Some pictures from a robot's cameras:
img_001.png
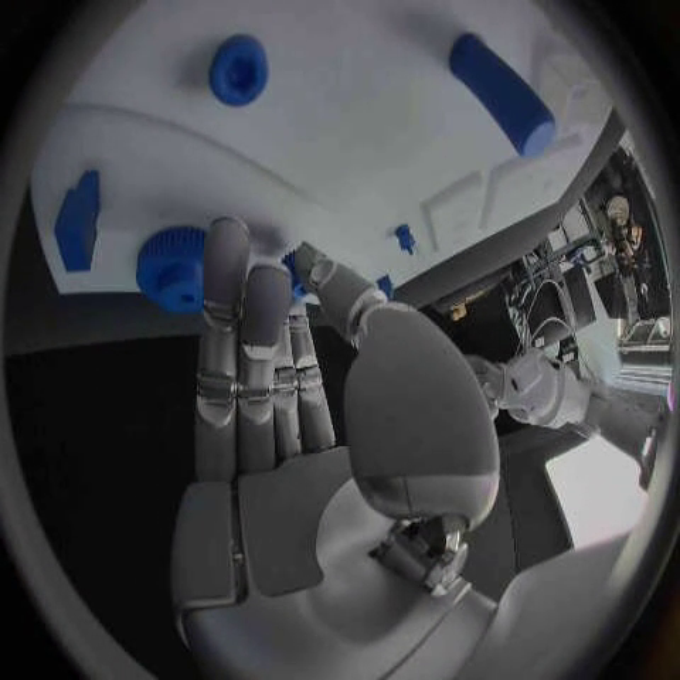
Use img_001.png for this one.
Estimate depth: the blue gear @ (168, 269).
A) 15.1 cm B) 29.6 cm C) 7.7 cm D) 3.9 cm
C
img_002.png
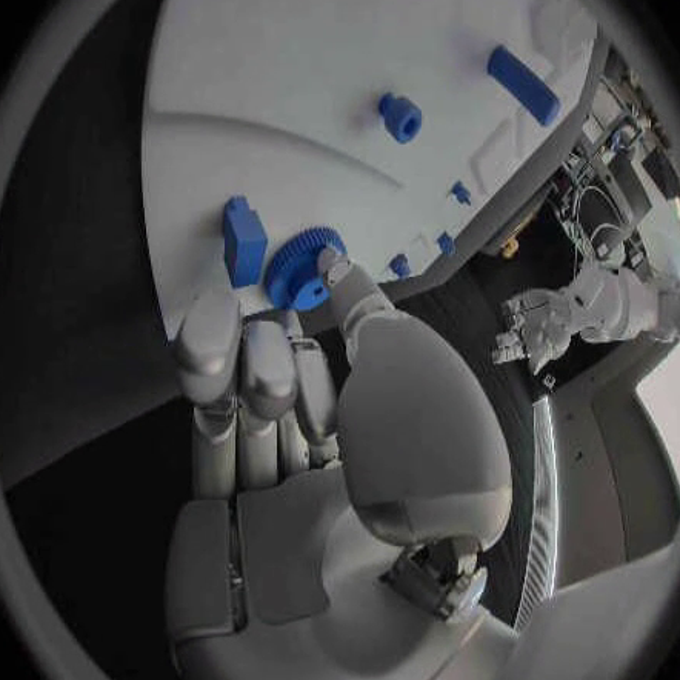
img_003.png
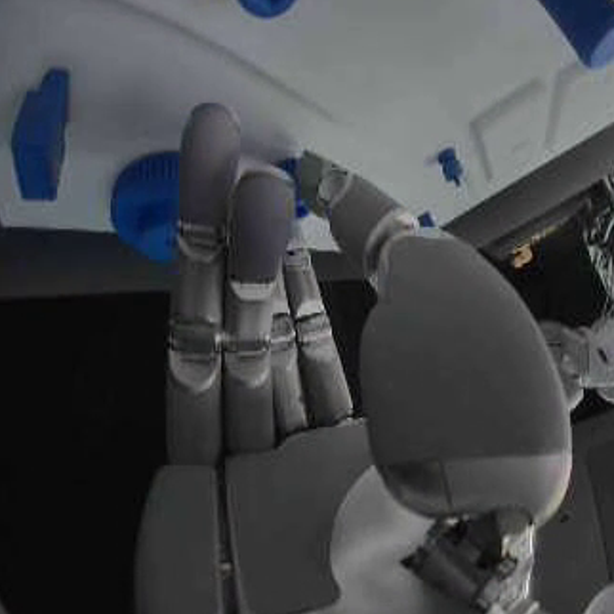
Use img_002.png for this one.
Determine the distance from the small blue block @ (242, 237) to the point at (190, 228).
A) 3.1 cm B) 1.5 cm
A
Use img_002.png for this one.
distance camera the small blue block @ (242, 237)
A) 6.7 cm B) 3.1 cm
A
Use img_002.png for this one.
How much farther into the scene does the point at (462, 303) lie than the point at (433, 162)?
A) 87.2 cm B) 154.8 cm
B
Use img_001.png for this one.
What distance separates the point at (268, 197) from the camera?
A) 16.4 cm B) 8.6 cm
B
